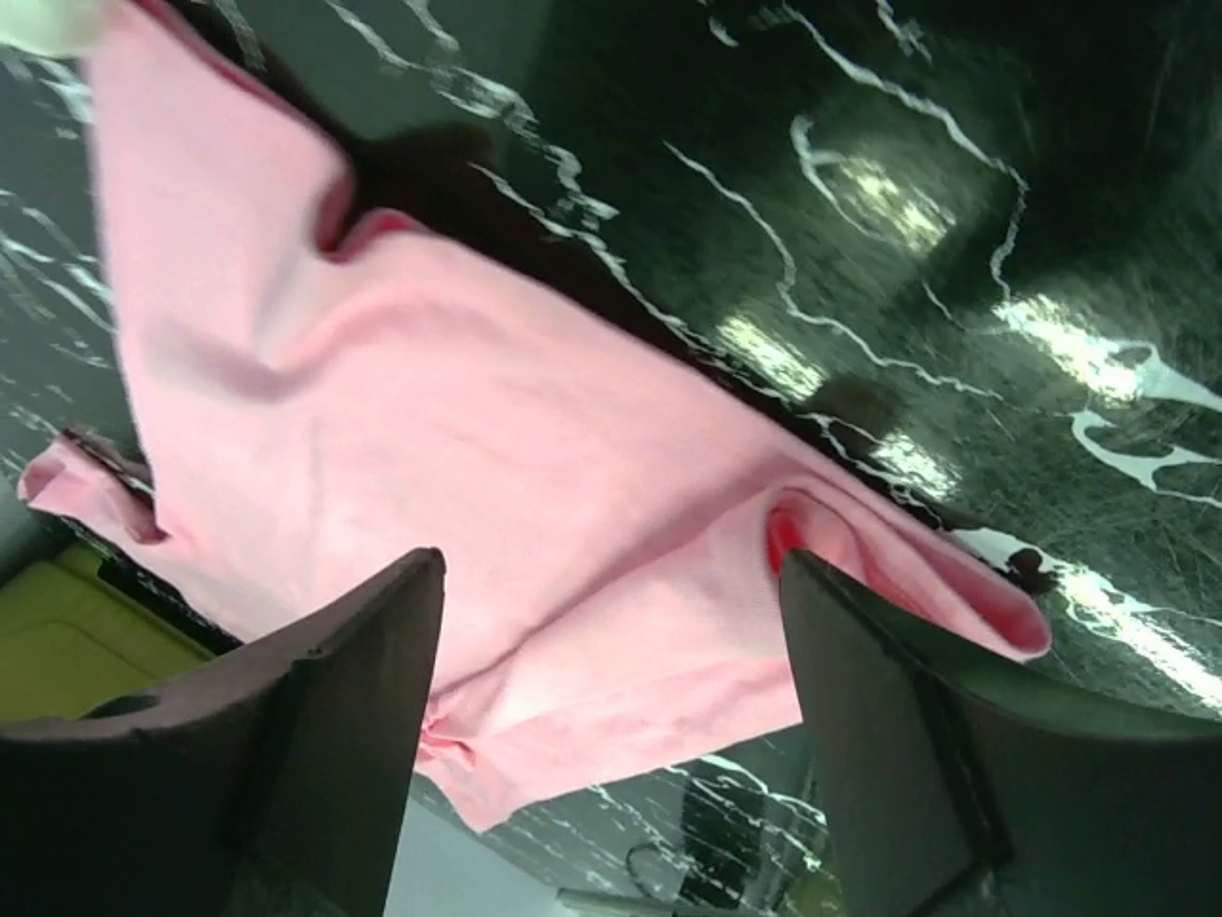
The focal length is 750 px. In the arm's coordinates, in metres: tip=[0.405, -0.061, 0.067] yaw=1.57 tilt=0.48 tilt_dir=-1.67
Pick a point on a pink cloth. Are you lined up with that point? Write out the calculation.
Pink cloth: pixel (367, 396)
Going straight down, the gripper lands at: (711, 404)
Error right in the picture ≈ -0.124 m
Error up in the picture ≈ -0.049 m
Picture right, in the arm's axes = (cos(yaw), sin(yaw)) = (cos(1.57), sin(1.57)) = (0.001, 1.000)
Picture up, in the arm's axes = (-sin(yaw), cos(yaw)) = (-1.000, 0.001)
Move = error right × picture right + error up × picture up = -0.124 × (0.001, 1.000) + (-0.049) × (-1.000, 0.001) = (0.049, -0.124) m
New position = tip + move = (0.405, -0.061) + (0.049, -0.124) = (0.454, -0.185) m
Length of the move = √(0.049² + (-0.124)²) = 0.133 m
Lined up (within 0.02 m)? 0.133 ≥ 0.02, so no
